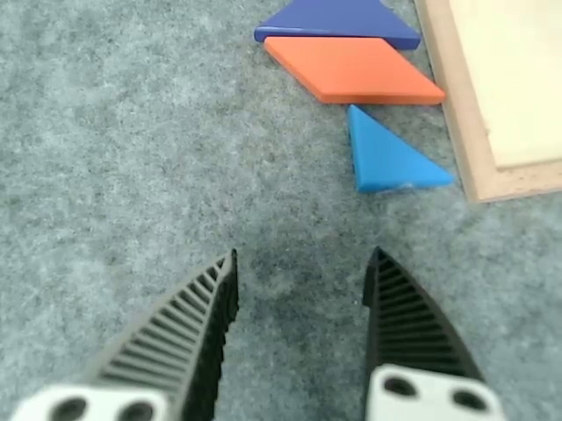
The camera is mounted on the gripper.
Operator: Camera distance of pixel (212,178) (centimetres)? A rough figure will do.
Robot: Approximately 16 cm
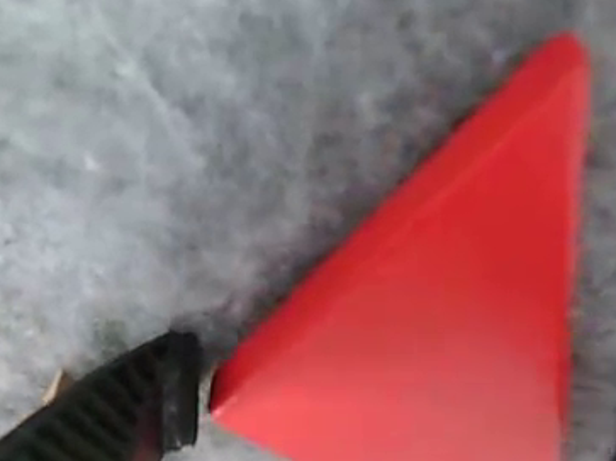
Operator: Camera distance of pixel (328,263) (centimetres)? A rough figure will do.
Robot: Approximately 10 cm
